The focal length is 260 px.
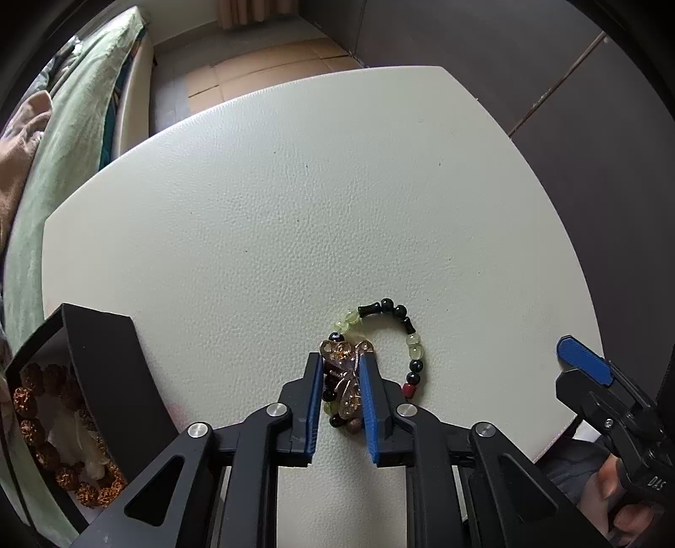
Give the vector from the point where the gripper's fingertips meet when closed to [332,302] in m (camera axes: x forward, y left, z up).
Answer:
(0.002, 0.003, 0.030)

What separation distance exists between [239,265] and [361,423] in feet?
0.338

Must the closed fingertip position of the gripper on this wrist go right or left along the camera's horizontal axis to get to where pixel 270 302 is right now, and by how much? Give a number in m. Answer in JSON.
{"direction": "left", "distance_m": 0.035}

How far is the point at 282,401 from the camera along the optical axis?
0.084m

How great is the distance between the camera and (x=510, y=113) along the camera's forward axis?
383 mm

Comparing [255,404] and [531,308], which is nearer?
[255,404]

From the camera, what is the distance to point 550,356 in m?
0.139

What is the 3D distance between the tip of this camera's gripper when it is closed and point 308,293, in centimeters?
3.8

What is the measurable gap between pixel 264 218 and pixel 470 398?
0.158 metres

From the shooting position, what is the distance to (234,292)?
128 millimetres

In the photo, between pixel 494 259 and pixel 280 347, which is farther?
pixel 494 259

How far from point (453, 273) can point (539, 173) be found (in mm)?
523

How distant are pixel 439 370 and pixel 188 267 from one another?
0.151 metres

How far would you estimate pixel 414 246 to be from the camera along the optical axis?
0.468ft

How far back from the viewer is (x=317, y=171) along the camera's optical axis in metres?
0.145

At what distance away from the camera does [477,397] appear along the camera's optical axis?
0.431 feet

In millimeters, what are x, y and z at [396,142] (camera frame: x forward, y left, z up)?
(155, -39, 104)

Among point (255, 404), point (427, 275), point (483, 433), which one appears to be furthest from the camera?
point (427, 275)

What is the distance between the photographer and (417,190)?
149 mm

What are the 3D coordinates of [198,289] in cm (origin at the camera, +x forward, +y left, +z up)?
(12.6, 7.6, 0.2)

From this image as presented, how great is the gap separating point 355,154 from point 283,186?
0.051 metres

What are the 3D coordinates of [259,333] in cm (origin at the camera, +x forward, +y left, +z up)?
(12.6, 4.1, -2.0)

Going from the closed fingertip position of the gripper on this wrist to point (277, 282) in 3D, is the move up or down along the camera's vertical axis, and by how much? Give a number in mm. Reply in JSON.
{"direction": "up", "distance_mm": 40}

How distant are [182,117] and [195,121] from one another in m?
0.801

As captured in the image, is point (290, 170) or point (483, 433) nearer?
point (483, 433)

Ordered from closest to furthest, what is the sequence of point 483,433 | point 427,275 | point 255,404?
point 483,433 < point 255,404 < point 427,275

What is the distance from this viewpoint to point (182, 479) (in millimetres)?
44
